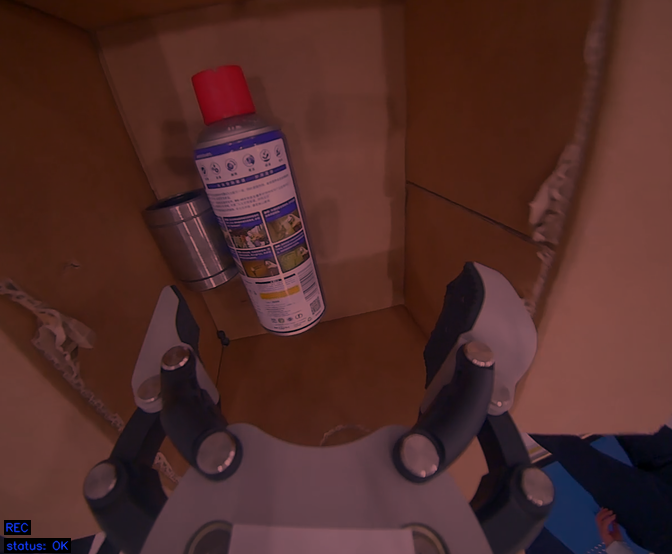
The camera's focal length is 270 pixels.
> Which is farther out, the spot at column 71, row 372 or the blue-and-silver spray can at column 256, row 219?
The blue-and-silver spray can at column 256, row 219 is deeper.
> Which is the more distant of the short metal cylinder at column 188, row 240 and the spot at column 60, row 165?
I'd go with the short metal cylinder at column 188, row 240.
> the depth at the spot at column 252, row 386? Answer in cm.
That's 25.3 cm.
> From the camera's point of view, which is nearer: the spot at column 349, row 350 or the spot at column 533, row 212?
The spot at column 533, row 212.
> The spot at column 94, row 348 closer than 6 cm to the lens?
No
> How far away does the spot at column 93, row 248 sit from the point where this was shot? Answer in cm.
About 13.1 cm from the camera.
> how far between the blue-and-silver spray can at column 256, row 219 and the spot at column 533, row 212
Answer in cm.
Just about 15.5 cm.
